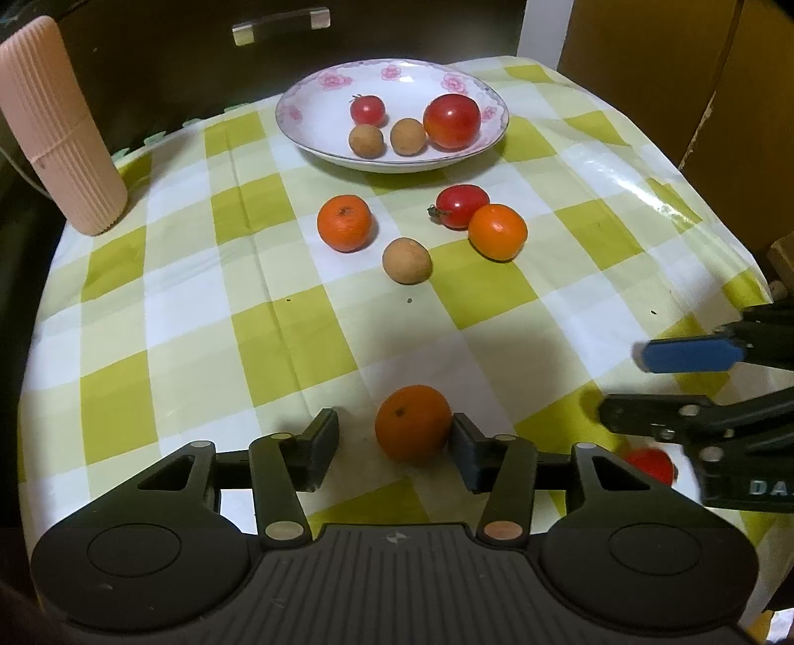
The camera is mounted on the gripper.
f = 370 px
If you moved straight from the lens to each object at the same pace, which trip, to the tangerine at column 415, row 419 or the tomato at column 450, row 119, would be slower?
The tomato
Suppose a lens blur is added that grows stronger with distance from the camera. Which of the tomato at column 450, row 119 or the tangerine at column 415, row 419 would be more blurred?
The tomato
